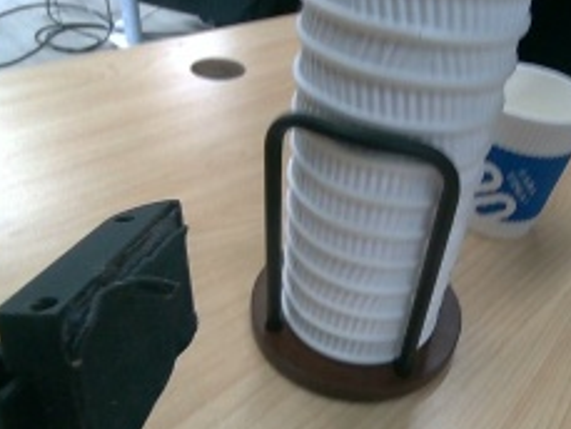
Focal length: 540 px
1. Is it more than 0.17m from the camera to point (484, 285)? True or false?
true
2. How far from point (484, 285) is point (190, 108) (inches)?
10.7in
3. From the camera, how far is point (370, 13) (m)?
0.156m
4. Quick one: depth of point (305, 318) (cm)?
24.0cm
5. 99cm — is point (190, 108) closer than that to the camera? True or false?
true
